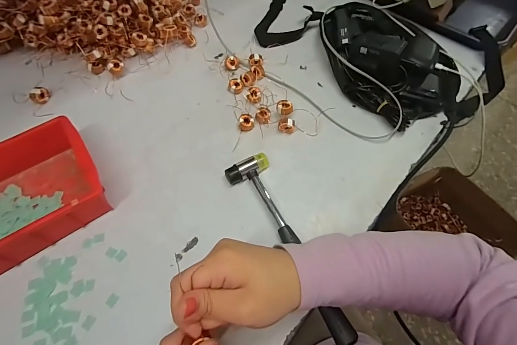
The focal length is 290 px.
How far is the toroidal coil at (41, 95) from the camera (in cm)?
45.8
